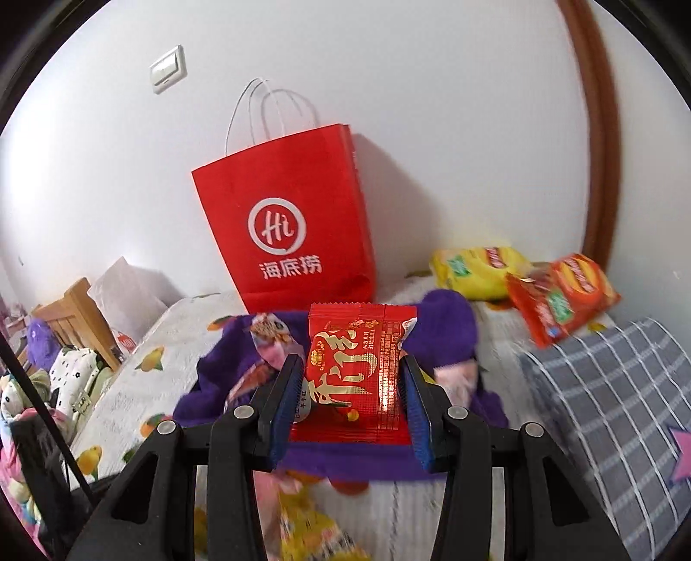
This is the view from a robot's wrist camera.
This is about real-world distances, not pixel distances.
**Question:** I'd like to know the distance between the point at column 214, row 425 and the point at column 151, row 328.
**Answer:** 589 mm

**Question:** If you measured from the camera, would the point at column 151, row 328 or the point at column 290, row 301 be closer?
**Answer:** the point at column 290, row 301

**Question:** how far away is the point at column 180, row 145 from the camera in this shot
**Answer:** 381 mm

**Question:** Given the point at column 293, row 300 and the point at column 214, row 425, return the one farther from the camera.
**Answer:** the point at column 293, row 300

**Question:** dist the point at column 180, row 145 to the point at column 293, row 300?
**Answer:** 387 mm

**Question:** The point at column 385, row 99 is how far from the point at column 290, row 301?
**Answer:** 355 mm

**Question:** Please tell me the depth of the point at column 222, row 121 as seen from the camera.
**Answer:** 358 mm

